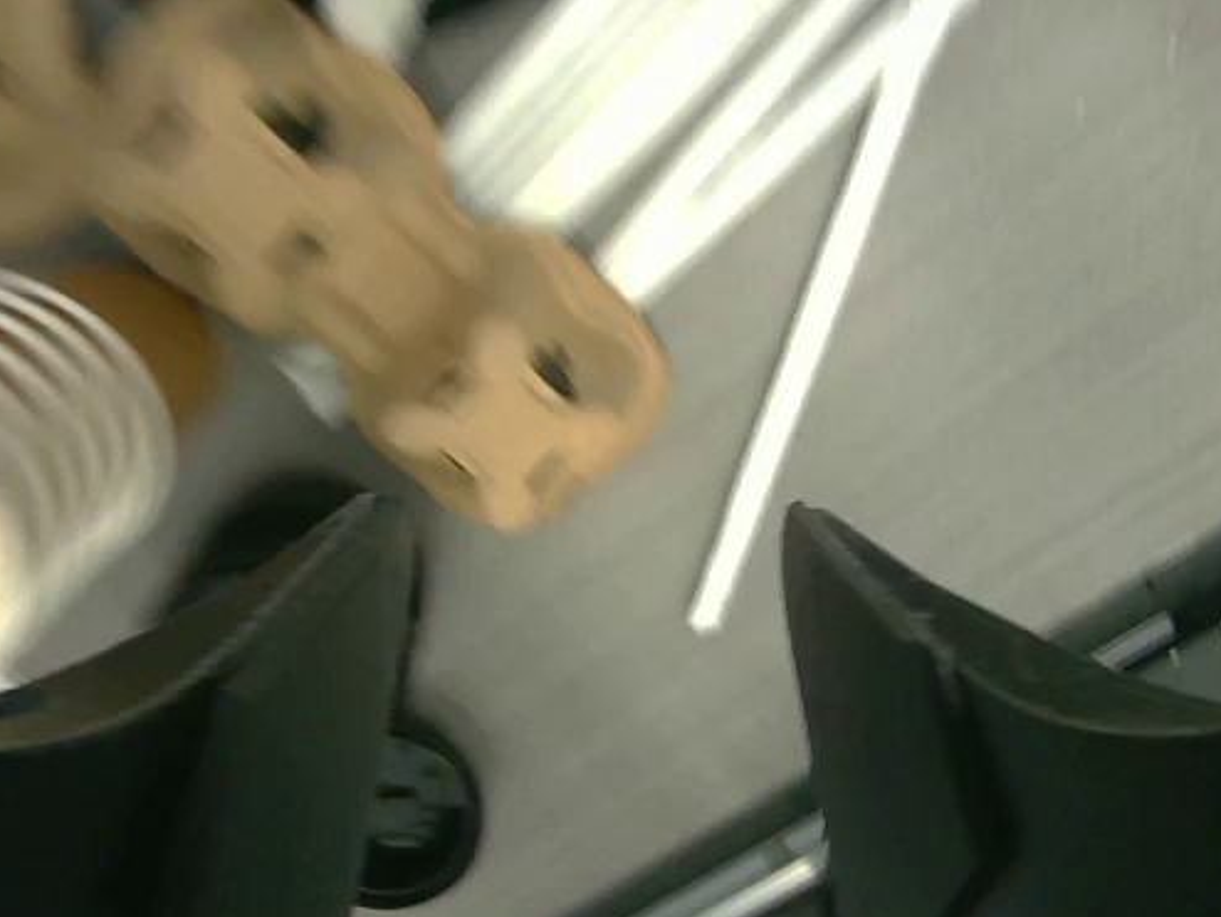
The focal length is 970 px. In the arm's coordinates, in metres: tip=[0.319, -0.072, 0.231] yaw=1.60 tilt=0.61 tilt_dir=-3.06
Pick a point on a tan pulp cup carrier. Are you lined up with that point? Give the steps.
Tan pulp cup carrier: pixel (253, 152)
Going straight down, the gripper lands at: (620, 294)
Gap right in the picture ≈ -0.104 m
Gap up in the picture ≈ 0.052 m
Picture right, in the arm's axes = (cos(yaw), sin(yaw)) = (cos(1.60), sin(1.60)) = (-0.029, 1.000)
Picture up, in the arm's axes = (-sin(yaw), cos(yaw)) = (-1.000, -0.029)
Move = gap right * picture right + gap up * picture up = -0.104 * (-0.029, 1.000) + 0.052 * (-1.000, -0.029) = (-0.049, -0.106) m
New position = tip + move = (0.319, -0.072) + (-0.049, -0.106) = (0.270, -0.178) m
Length of the move = sqrt((-0.049)^2 + (-0.106)^2) = 0.117 m
Lined up (within 0.02 m)? 0.117 >= 0.02, so no
